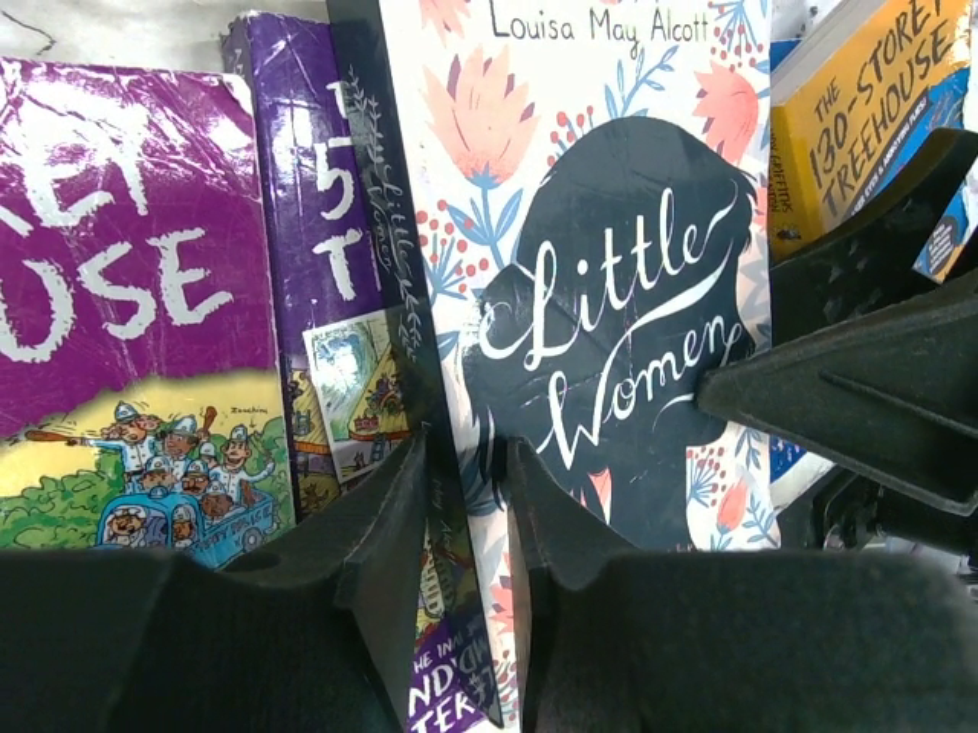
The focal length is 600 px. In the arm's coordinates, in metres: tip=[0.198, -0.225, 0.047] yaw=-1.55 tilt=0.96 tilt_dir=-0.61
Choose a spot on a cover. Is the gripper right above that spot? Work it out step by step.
Cover: pixel (582, 138)
Going straight down, the gripper lands at: (467, 449)
Error right in the picture ≈ 0.027 m
Error up in the picture ≈ 0.075 m
Picture right, in the arm's axes = (cos(yaw), sin(yaw)) = (cos(-1.55), sin(-1.55)) = (0.021, -1.000)
Picture up, in the arm's axes = (-sin(yaw), cos(yaw)) = (1.000, 0.021)
Move = error right × picture right + error up × picture up = 0.027 × (0.021, -1.000) + 0.075 × (1.000, 0.021) = (0.076, -0.025) m
New position = tip + move = (0.198, -0.225) + (0.076, -0.025) = (0.274, -0.250) m
Length of the move = √(0.076² + (-0.025)²) = 0.080 m
Lined up (within 0.02 m)? 0.080 ≥ 0.02, so no
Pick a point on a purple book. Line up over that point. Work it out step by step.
Purple book: pixel (324, 268)
Going straight down, the gripper lands at: (467, 449)
Error right in the picture ≈ -0.030 m
Error up in the picture ≈ 0.045 m
Picture right, in the arm's axes = (cos(yaw), sin(yaw)) = (cos(-1.55), sin(-1.55)) = (0.021, -1.000)
Picture up, in the arm's axes = (-sin(yaw), cos(yaw)) = (1.000, 0.021)
Move = error right × picture right + error up × picture up = -0.030 × (0.021, -1.000) + 0.045 × (1.000, 0.021) = (0.044, 0.031) m
New position = tip + move = (0.198, -0.225) + (0.044, 0.031) = (0.242, -0.194) m
Length of the move = √(0.044² + 0.031²) = 0.054 m
Lined up before moving (within 0.02 m)? 0.054 ≥ 0.02, so no
